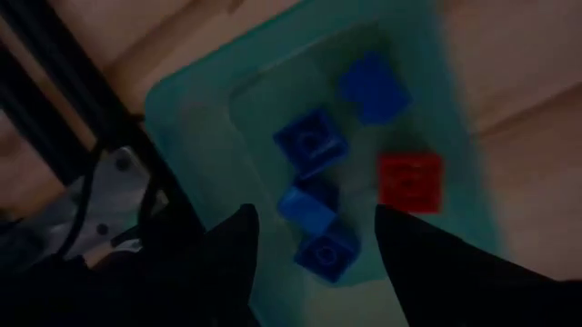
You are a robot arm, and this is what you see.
Q: To approach the small blue block at [307, 205] from the side facing the red block at [409, 172], do I come in from the right or left, in the camera view?
A: Right
Q: If a tool must reach the red block at [409, 172] from the side not facing the small blue block at [307, 205], is that left or right, from the camera's view?
A: Right
